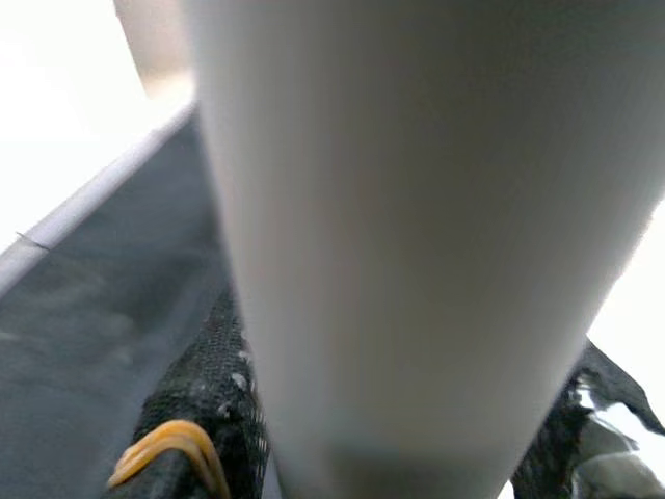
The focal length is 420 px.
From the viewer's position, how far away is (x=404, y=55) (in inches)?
1.56

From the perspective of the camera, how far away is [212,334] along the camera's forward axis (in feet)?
0.223

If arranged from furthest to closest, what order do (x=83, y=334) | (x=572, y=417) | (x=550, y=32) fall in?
(x=83, y=334) > (x=572, y=417) > (x=550, y=32)

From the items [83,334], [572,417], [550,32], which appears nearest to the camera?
[550,32]

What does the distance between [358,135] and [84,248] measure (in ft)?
1.158

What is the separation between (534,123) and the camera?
0.041 metres

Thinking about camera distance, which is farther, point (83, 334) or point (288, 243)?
point (83, 334)

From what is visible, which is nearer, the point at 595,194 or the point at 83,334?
the point at 595,194

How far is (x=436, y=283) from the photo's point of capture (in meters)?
0.048

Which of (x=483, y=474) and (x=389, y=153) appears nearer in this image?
(x=389, y=153)

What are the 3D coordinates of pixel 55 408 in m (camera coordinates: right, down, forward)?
(-0.146, 0.087, 0.227)

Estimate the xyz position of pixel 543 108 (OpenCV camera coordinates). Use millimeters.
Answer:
(21, -13, 41)

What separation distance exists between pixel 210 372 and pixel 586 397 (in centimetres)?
5.4

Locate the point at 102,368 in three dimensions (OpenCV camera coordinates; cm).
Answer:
(-13.2, 7.1, 24.6)

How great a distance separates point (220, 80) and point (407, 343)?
1.51 inches

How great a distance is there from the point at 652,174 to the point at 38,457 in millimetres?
263

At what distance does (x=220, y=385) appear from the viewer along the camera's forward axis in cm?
6.0

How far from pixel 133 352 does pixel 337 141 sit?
0.826 ft

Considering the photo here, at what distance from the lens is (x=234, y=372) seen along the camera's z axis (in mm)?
61

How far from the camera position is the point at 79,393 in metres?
0.234

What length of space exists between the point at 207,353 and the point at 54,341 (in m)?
0.254

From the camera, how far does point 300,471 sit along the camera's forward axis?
0.219 ft

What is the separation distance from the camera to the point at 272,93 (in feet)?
0.146
